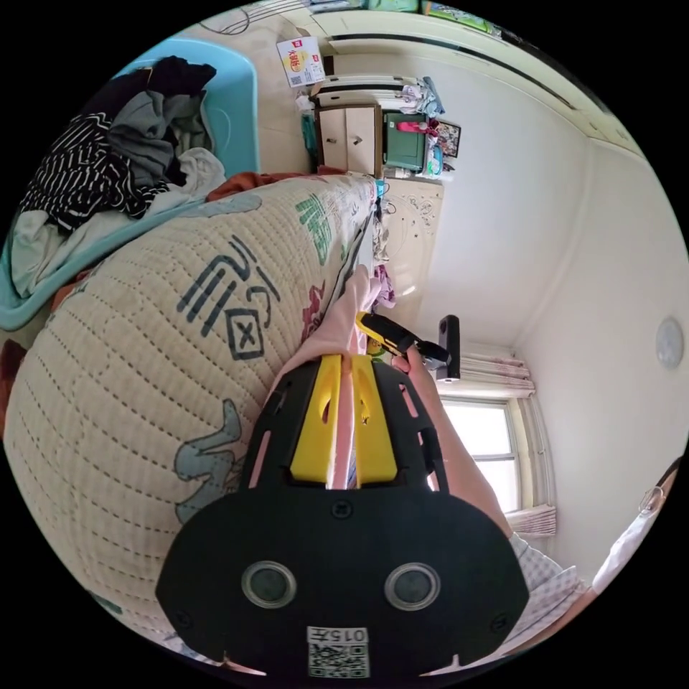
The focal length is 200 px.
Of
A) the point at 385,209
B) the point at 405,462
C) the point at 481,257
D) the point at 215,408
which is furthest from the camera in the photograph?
the point at 481,257

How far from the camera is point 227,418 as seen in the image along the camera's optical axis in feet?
0.31

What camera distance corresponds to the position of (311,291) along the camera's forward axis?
227mm

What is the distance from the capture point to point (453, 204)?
149.7cm

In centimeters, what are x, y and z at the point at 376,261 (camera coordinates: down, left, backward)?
(-75.0, -24.2, -160.4)

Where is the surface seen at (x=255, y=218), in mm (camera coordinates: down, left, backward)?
(-108, 76, -135)

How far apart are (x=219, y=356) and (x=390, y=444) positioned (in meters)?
0.09

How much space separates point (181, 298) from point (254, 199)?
13.7cm

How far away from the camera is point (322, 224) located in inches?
10.06

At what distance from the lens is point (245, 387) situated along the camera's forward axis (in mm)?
110

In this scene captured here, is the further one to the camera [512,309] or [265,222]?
[512,309]

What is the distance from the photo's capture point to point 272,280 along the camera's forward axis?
14.4 cm

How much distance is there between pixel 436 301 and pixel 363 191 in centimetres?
198.8

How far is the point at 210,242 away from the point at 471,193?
2.32 metres

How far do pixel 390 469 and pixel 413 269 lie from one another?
230.7 cm

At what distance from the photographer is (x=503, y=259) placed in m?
1.75

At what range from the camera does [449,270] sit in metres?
2.04

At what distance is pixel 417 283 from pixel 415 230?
0.64 m

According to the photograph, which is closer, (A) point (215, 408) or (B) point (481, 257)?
(A) point (215, 408)

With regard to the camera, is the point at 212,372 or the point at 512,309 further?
the point at 512,309

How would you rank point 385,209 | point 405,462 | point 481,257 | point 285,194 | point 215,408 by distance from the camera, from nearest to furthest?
point 405,462 < point 215,408 < point 285,194 < point 385,209 < point 481,257

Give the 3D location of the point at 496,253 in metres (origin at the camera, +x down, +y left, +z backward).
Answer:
(-1.077, -1.657, -1.732)

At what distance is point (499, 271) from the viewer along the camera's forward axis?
1.87m
